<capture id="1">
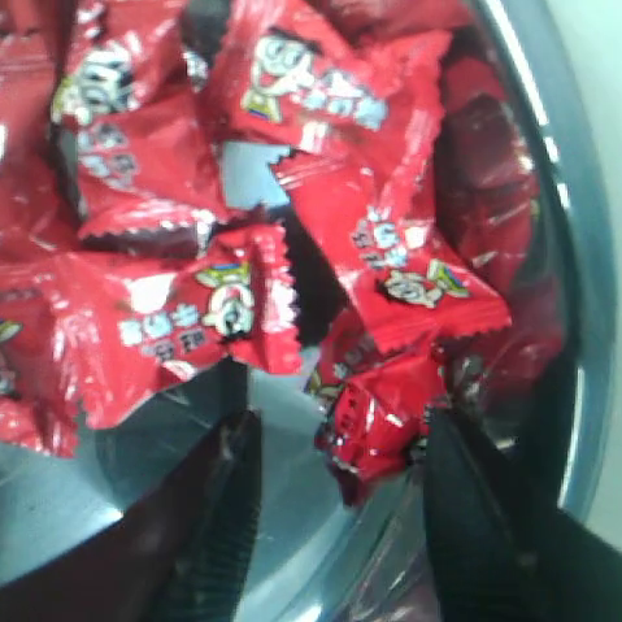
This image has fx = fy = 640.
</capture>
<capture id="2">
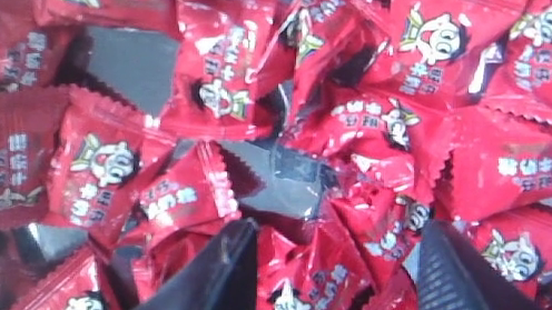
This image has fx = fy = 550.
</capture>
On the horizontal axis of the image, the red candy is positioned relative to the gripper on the left.
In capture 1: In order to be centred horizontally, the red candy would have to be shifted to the right.
